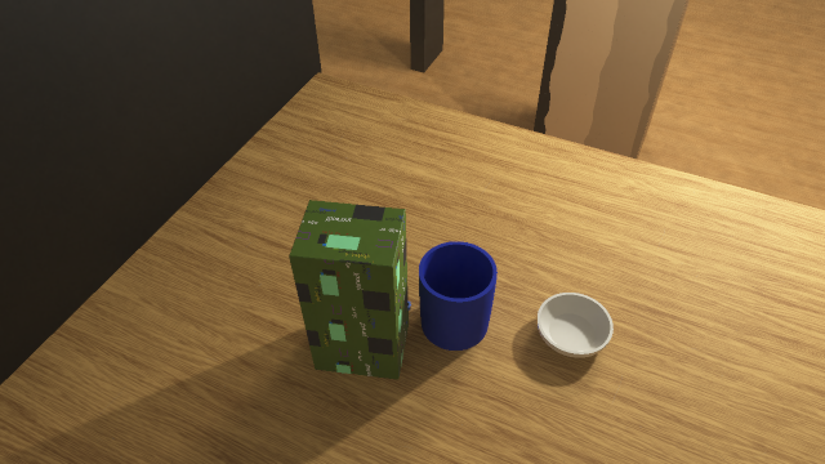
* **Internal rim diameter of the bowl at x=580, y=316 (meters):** 0.086 metres
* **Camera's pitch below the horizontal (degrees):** 47°
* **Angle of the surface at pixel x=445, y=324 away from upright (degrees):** 2°
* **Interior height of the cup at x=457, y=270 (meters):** 0.103 metres
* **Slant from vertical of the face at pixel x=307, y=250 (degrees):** 89°
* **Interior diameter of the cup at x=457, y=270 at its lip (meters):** 0.082 metres
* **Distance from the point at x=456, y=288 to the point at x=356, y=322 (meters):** 0.189 metres
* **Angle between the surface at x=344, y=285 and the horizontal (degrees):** 90°
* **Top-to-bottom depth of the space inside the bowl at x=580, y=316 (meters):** 0.022 metres
